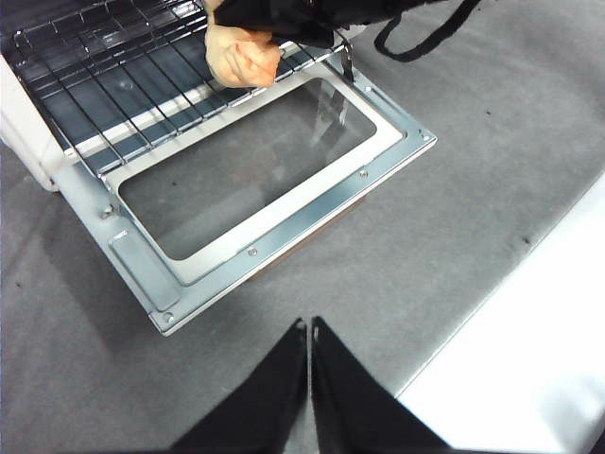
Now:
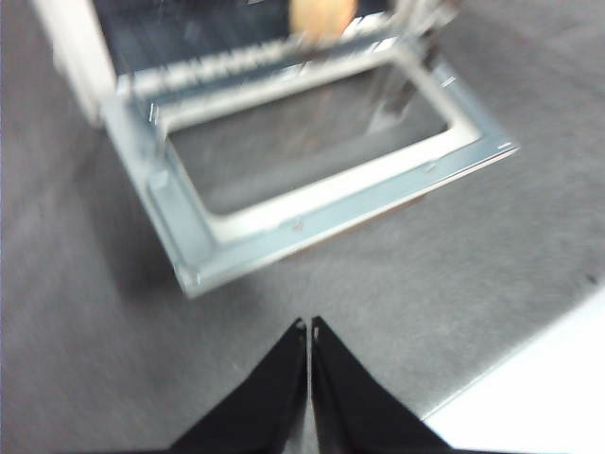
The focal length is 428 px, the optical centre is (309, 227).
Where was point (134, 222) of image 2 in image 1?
[106, 278]
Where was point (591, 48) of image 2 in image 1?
[497, 23]
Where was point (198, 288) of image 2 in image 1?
[173, 330]
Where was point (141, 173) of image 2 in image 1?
[102, 233]
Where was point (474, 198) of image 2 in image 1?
[410, 188]
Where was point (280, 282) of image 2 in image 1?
[250, 303]
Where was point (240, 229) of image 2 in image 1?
[202, 265]
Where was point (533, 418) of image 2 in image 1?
[492, 374]
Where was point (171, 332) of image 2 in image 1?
[160, 370]
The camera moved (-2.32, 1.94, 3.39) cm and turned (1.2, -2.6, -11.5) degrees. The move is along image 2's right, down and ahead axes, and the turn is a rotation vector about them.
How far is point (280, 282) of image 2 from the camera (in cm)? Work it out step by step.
Match in image 1: (250, 303)
Lens distortion: small
With the camera's turn undone = (250, 303) rotated by (-1.2, 2.6, 11.5) degrees = (255, 300)
Disparity in x = 255 - 280 = -25 px
Pixels from centre = 255 - 309 = -54 px
Depth = (focal length * move right - pixels from centre * move ahead) / disparity = (428 * (-2.32) - (-54) * 3.39) / (-25) = (-992.96 - (-183.06)) / (-25) = -809.9 / (-25) = 32.4 cm
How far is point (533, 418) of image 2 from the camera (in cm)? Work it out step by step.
Match in image 1: (492, 374)
Lens distortion: small
With the camera's turn undone = (492, 374) rotated by (-1.2, 2.6, 11.5) degrees = (482, 424)
Disparity in x = 482 - 533 = -51 px
Pixels from centre = 482 - 309 = 173 px
Depth = (focal length * move right - pixels from centre * move ahead) / disparity = (428 * (-2.32) - 173 * 3.39) / (-51) = (-992.96 - 586.47) / (-51) = -1579.43 / (-51) = 31.0 cm
